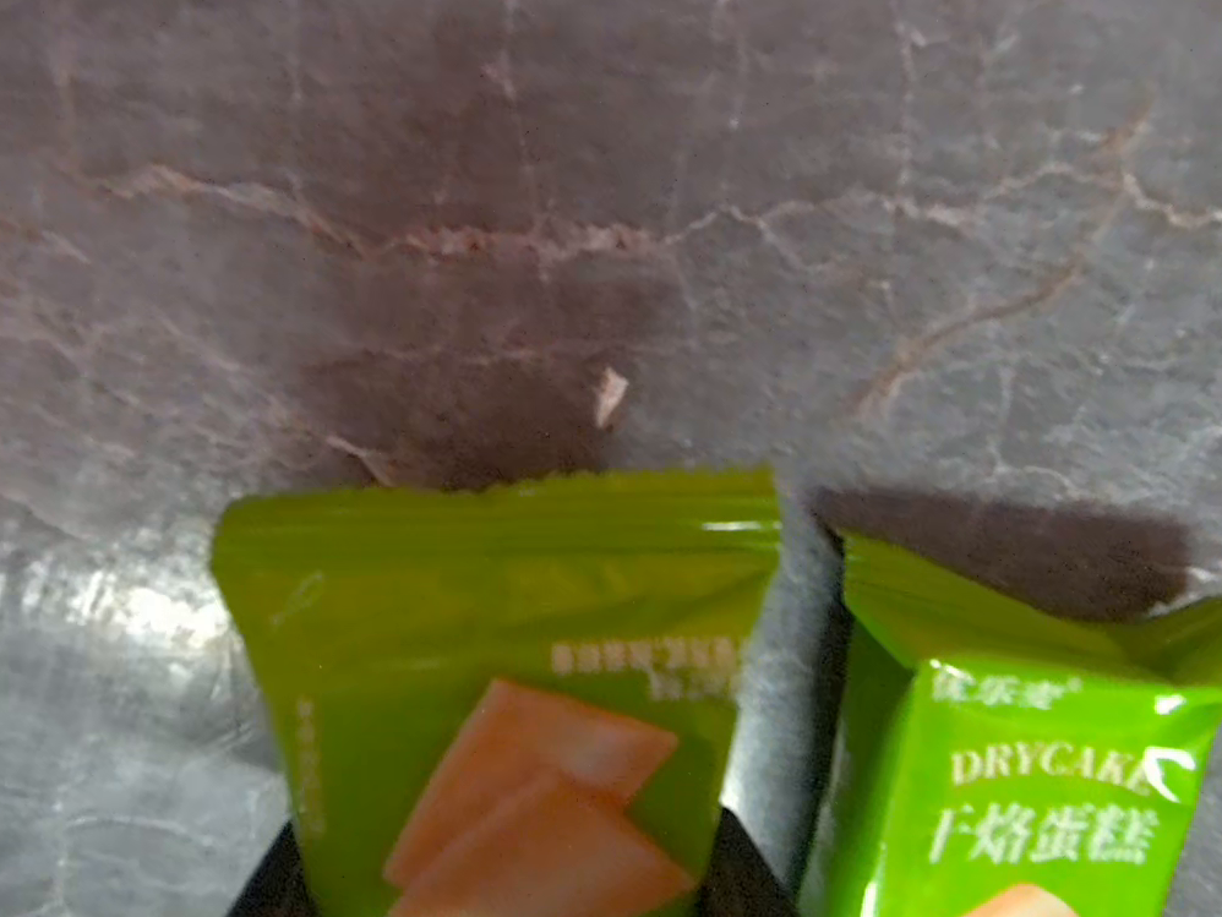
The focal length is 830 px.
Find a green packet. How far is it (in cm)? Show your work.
Pixel: (1027, 729)
Endpoints: (819, 814), (1171, 873)
Span in the image = √((1171 − 819)² + (873 − 814)²) = 357 px
Actual span ≈ 4.4 cm
Distance from the camera = focal length × actual span ÷ span in the image = 830 × 4.4 ÷ 357 = 10.2 cm
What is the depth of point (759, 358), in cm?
9.7
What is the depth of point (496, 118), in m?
0.09
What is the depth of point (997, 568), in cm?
10.7
